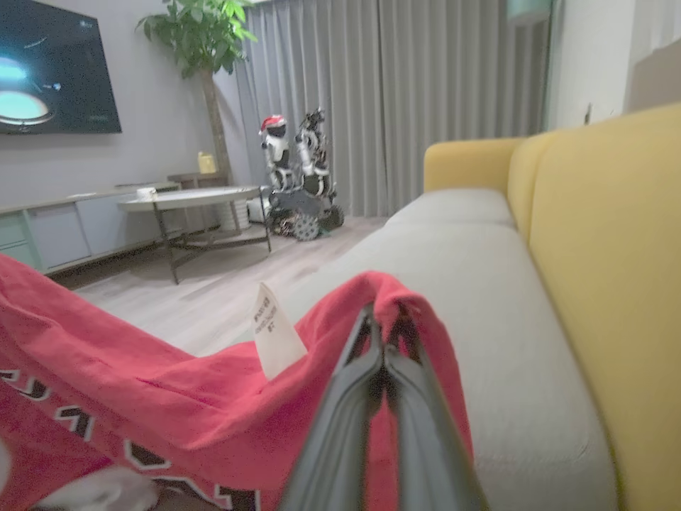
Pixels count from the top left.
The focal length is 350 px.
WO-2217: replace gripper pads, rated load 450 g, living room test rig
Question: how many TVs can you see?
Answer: one

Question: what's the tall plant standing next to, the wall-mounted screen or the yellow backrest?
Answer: the wall-mounted screen

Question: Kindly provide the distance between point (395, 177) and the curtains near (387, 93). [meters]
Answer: 0.75

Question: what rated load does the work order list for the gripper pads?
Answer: The work order lists a rated load of 450 g.

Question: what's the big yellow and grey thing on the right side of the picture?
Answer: a sofa

